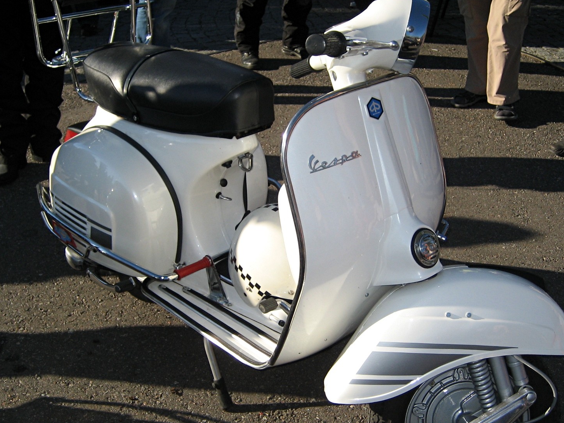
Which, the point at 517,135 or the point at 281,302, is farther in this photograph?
the point at 517,135

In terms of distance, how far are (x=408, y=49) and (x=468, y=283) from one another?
721 mm

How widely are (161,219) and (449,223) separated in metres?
1.60

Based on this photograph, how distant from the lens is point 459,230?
10.8 ft

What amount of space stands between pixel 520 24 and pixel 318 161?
2942 millimetres

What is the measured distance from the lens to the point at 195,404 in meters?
2.38

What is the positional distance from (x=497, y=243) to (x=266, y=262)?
5.02ft

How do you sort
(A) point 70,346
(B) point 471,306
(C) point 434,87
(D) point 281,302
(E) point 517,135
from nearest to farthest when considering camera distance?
(B) point 471,306 → (D) point 281,302 → (A) point 70,346 → (E) point 517,135 → (C) point 434,87

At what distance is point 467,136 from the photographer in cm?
425

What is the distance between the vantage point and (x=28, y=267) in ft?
10.3

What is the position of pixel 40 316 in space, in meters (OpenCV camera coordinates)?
(-1.07, 0.47, 2.83)

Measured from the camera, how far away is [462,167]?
390cm

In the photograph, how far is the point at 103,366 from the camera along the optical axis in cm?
256

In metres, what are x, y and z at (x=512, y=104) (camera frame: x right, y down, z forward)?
(1.64, -0.76, 4.44)

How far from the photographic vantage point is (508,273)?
6.19 ft

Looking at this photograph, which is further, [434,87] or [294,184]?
[434,87]

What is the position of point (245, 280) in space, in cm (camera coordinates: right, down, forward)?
(-13, 25, 229)

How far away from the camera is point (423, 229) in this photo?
6.21 ft

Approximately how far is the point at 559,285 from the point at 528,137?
1.64 metres

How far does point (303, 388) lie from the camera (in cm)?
245

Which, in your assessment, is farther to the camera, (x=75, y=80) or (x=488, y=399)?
(x=75, y=80)

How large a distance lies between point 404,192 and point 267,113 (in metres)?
0.62

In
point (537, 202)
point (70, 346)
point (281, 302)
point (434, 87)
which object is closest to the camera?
point (281, 302)
